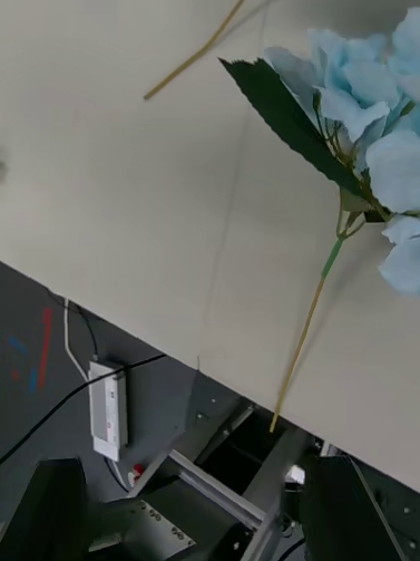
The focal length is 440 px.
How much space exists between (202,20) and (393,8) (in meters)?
0.139

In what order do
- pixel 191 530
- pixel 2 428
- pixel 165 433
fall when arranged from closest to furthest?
pixel 191 530 → pixel 165 433 → pixel 2 428

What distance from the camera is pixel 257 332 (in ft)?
1.143

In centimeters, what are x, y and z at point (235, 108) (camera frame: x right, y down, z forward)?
(1.9, -12.9, 32.2)

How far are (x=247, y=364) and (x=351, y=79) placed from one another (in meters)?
0.228

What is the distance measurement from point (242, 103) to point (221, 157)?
0.142 feet

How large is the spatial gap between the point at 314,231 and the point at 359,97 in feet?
0.376

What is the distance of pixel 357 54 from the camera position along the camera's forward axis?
0.208 m

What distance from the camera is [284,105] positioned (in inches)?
8.04

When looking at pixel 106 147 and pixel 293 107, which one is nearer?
pixel 293 107

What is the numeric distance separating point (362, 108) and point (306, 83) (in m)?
0.034

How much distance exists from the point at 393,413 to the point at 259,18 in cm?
28.6

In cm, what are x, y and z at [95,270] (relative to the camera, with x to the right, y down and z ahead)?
(-11.7, -1.1, 44.2)

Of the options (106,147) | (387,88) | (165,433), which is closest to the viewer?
(387,88)

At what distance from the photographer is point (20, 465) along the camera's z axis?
210.3 cm

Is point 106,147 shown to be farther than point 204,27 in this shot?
Yes

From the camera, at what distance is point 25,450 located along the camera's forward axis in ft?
6.721

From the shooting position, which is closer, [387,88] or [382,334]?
[387,88]

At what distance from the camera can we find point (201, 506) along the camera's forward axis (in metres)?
0.597

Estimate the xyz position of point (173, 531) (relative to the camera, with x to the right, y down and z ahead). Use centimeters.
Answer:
(-4.4, 29.3, 52.6)

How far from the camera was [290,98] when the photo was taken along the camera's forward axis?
0.716 ft

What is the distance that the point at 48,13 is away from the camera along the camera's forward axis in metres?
0.414

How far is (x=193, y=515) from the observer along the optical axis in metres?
0.569
